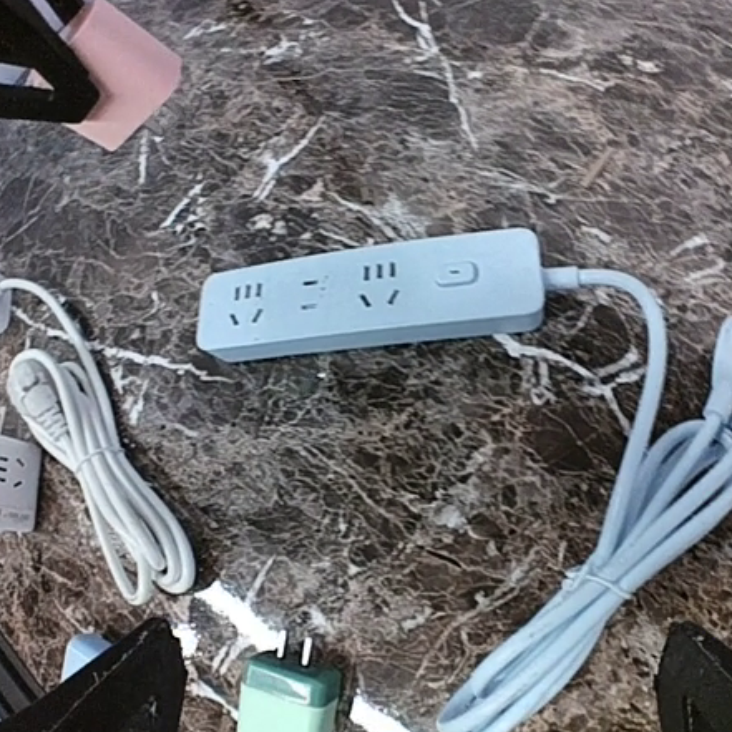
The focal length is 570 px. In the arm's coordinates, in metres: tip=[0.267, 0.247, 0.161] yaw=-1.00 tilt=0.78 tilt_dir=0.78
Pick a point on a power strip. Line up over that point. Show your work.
Power strip: pixel (467, 284)
Spot straight below the gripper: (496, 595)
Error right in the picture: about -0.005 m
Error up in the picture: about 0.134 m
Picture right, in the arm's axes = (cos(yaw), sin(yaw)) = (cos(-1.00), sin(-1.00)) = (0.540, -0.841)
Picture up, in the arm's axes = (-sin(yaw), cos(yaw)) = (0.841, 0.540)
Move = error right * picture right + error up * picture up = -0.005 * (0.540, -0.841) + 0.134 * (0.841, 0.540) = (0.110, 0.077) m
Target = tip + move = (0.267, 0.247) + (0.110, 0.077) = (0.377, 0.324) m
Distance to move = sqrt(0.110^2 + 0.077^2) = 0.134 m
Already lined up (within 0.02 m)? 0.134 >= 0.02, so no
